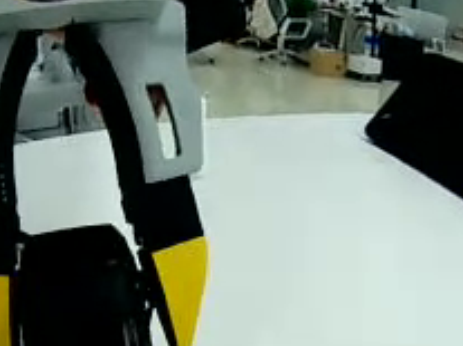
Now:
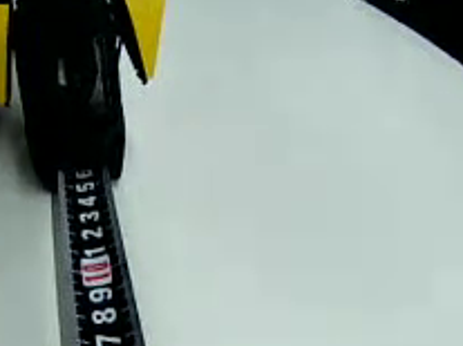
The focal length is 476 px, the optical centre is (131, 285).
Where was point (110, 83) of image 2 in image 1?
out of view
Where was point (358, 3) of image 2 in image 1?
[368, 148]
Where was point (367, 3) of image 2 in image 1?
[377, 147]
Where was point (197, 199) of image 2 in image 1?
out of view
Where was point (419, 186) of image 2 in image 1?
out of view
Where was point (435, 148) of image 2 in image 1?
out of view
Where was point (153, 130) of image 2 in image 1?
out of view
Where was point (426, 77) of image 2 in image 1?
[452, 242]
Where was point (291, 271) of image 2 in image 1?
out of view
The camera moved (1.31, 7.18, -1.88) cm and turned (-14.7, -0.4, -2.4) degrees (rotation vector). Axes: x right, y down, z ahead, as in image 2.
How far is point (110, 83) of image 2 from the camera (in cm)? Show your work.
In image 1: out of view, so can't triangulate
Estimated depth ≈ 18.5 cm
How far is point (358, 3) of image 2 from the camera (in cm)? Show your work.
In image 1: (368, 148)
Lens distortion: too large to triangulate
Estimated depth ≈ 43.5 cm
